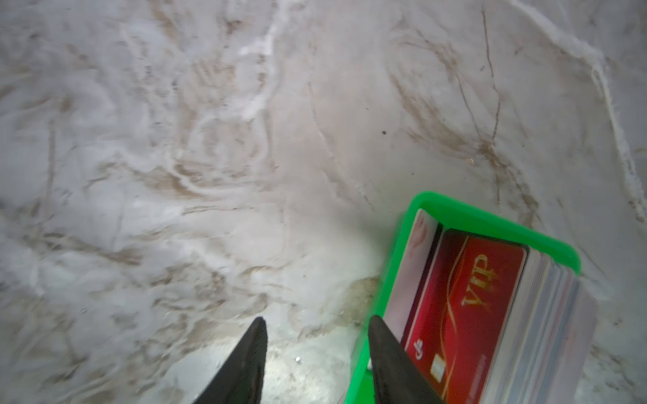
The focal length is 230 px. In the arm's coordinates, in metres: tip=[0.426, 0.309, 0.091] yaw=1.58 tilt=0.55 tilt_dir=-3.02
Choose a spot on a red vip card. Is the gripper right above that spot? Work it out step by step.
Red vip card: pixel (472, 307)
Going straight down, the gripper lands at: (322, 283)
Error right in the image ≈ 0.084 m
Error up in the image ≈ -0.003 m
Image right, in the arm's axes = (cos(yaw), sin(yaw)) = (cos(1.58), sin(1.58)) = (-0.009, 1.000)
Image up, in the arm's axes = (-sin(yaw), cos(yaw)) = (-1.000, -0.009)
Move = error right × image right + error up × image up = 0.084 × (-0.009, 1.000) + (-0.003) × (-1.000, -0.009) = (0.002, 0.084) m
Goal = tip + move = (0.426, 0.309) + (0.002, 0.084) = (0.428, 0.393) m
Length of the move = √(0.002² + 0.084²) = 0.084 m
Lined up (within 0.02 m)? 0.084 ≥ 0.02, so no
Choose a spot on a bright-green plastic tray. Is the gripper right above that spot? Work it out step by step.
Bright-green plastic tray: pixel (490, 224)
Going straight down, the gripper lands at: (322, 283)
Error right in the image ≈ 0.093 m
Error up in the image ≈ 0.040 m
Image right, in the arm's axes = (cos(yaw), sin(yaw)) = (cos(1.58), sin(1.58)) = (-0.009, 1.000)
Image up, in the arm's axes = (-sin(yaw), cos(yaw)) = (-1.000, -0.009)
Move = error right × image right + error up × image up = 0.093 × (-0.009, 1.000) + 0.040 × (-1.000, -0.009) = (-0.041, 0.093) m
Goal = tip + move = (0.426, 0.309) + (-0.041, 0.093) = (0.385, 0.402) m
Length of the move = √((-0.041)² + 0.093²) = 0.102 m
Lined up (within 0.02 m)? 0.102 ≥ 0.02, so no
